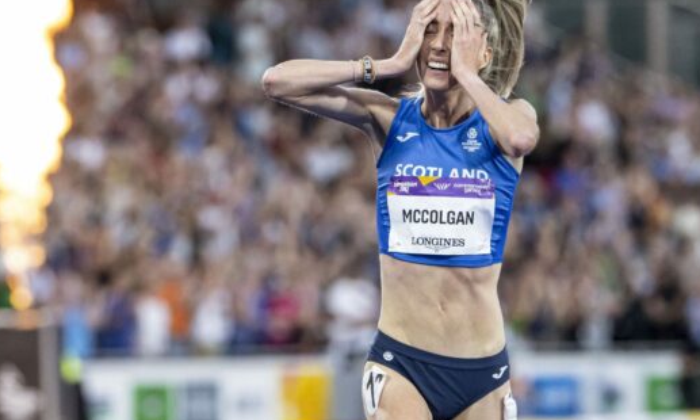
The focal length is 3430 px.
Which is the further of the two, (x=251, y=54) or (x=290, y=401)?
(x=251, y=54)

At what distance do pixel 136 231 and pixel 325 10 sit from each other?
9.93m

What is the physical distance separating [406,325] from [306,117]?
27770 mm

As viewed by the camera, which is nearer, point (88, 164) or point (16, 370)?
point (16, 370)

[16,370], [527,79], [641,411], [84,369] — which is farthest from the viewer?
[527,79]

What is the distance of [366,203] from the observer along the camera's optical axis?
1511 inches

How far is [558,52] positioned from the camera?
1949 inches

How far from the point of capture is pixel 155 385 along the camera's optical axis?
1326 inches

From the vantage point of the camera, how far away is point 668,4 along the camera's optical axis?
182ft

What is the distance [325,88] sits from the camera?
569 inches

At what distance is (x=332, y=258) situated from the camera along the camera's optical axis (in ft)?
120

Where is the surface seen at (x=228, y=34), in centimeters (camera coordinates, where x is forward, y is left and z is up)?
(4154, 148, 212)

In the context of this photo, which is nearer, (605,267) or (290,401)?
(290,401)

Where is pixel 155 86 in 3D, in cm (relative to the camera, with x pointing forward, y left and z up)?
(3839, 218, 139)

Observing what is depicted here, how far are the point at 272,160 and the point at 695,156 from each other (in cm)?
1067

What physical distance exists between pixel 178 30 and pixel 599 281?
585cm

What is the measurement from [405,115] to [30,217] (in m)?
19.2

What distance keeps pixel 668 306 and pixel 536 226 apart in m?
1.95

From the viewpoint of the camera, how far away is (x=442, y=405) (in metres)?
14.2

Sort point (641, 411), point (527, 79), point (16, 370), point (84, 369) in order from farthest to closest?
1. point (527, 79)
2. point (641, 411)
3. point (84, 369)
4. point (16, 370)

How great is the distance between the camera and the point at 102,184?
114 feet

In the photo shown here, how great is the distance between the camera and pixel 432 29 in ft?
47.0

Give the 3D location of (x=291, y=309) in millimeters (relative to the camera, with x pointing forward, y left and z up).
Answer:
(35100, 596, -1018)
